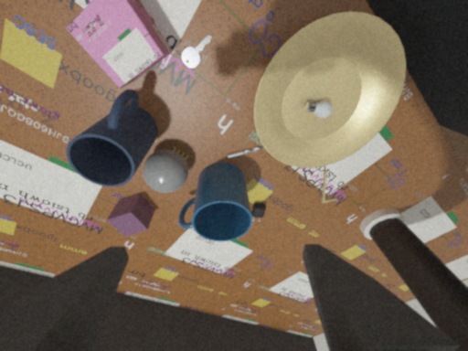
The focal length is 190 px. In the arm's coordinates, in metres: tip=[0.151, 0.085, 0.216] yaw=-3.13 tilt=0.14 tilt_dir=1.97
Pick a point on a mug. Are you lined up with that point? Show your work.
Mug: pixel (105, 154)
Going straight down, the gripper lands at: (218, 109)
Error right in the picture ~ -0.151 m
Error up in the picture ~ -0.039 m
Picture right, in the arm's axes = (cos(yaw), sin(yaw)) = (cos(-3.13), sin(-3.13)) = (-1.000, -0.012)
Picture up, in the arm's axes = (-sin(yaw), cos(yaw)) = (0.012, -1.000)
Move = error right * picture right + error up * picture up = -0.151 * (-1.000, -0.012) + (-0.039) * (0.012, -1.000) = (0.151, 0.041) m
Target = tip + move = (0.151, 0.085) + (0.151, 0.041) = (0.302, 0.126) m
Length of the move = sqrt(0.151**2 + 0.041**2) = 0.156 m
Lined up (within 0.02 m)? 0.156 >= 0.02, so no
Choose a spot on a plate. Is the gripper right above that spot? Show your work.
Plate: pixel (336, 74)
Going straight down, the gripper lands at: (218, 109)
Error right in the picture ~ 0.163 m
Error up in the picture ~ 0.042 m
Picture right, in the arm's axes = (cos(yaw), sin(yaw)) = (cos(-3.13), sin(-3.13)) = (-1.000, -0.012)
Picture up, in the arm's axes = (-sin(yaw), cos(yaw)) = (0.012, -1.000)
Move = error right * picture right + error up * picture up = 0.163 * (-1.000, -0.012) + 0.042 * (0.012, -1.000) = (-0.162, -0.044) m
Target = tip + move = (0.151, 0.085) + (-0.162, -0.044) = (-0.011, 0.041) m
Length of the move = sqrt((-0.162)**2 + (-0.044)**2) = 0.168 m
Lined up (within 0.02 m)? 0.168 >= 0.02, so no
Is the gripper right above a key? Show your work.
Key: pixel (194, 53)
Going straight down, the gripper lands at: (218, 109)
Error right in the picture ~ -0.025 m
Error up in the picture ~ 0.069 m
Picture right, in the arm's axes = (cos(yaw), sin(yaw)) = (cos(-3.13), sin(-3.13)) = (-1.000, -0.012)
Picture up, in the arm's axes = (-sin(yaw), cos(yaw)) = (0.012, -1.000)
Move = error right * picture right + error up * picture up = -0.025 * (-1.000, -0.012) + 0.069 * (0.012, -1.000) = (0.026, -0.069) m
Target = tip + move = (0.151, 0.085) + (0.026, -0.069) = (0.177, 0.016) m
Length of the move = sqrt(0.026**2 + (-0.069)**2) = 0.074 m
Lined up (within 0.02 m)? 0.074 >= 0.02, so no
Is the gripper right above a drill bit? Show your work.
Drill bit: pixel (244, 152)
Going straight down, the gripper lands at: (218, 109)
Error right in the picture ~ 0.040 m
Error up in the picture ~ -0.070 m
Picture right, in the arm's axes = (cos(yaw), sin(yaw)) = (cos(-3.13), sin(-3.13)) = (-1.000, -0.012)
Picture up, in the arm's axes = (-sin(yaw), cos(yaw)) = (0.012, -1.000)
Move = error right * picture right + error up * picture up = 0.040 * (-1.000, -0.012) + (-0.070) * (0.012, -1.000) = (-0.041, 0.070) m
Target = tip + move = (0.151, 0.085) + (-0.041, 0.070) = (0.110, 0.155) m
Length of the move = sqrt((-0.041)**2 + 0.070**2) = 0.081 m
Lined up (within 0.02 m)? 0.081 >= 0.02, so no
